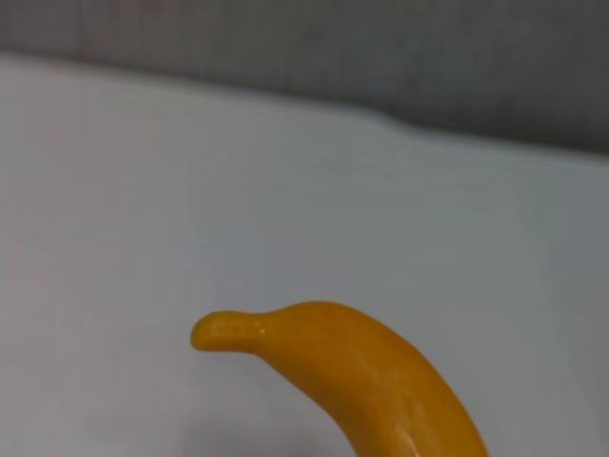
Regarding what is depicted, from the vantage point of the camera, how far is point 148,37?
1.676ft

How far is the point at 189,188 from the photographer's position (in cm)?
40.6

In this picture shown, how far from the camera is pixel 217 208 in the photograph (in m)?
0.392

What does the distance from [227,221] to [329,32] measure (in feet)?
0.697

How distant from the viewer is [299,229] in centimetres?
38.5

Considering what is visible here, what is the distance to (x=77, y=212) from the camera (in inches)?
14.66

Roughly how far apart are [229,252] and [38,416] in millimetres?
141

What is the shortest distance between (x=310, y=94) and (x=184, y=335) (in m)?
0.301

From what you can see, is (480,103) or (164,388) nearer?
(164,388)

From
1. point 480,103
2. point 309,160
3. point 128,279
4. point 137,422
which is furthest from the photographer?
point 480,103

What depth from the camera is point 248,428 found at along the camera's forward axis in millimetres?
270

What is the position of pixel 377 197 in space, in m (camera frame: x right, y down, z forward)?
(0.058, -0.025, 0.424)

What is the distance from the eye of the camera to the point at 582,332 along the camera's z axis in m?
0.345

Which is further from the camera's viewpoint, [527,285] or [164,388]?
[527,285]

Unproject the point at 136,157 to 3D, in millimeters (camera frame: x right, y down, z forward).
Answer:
(-118, -54, 427)

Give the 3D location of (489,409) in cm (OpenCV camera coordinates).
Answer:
(9.6, 9.0, 29.5)

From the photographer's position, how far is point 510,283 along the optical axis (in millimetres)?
370

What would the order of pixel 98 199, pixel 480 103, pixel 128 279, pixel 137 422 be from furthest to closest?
pixel 480 103
pixel 98 199
pixel 128 279
pixel 137 422

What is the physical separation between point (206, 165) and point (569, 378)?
10.83 inches

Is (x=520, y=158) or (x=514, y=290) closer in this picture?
(x=514, y=290)

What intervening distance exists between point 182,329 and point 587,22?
409mm

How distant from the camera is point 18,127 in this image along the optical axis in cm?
43.9
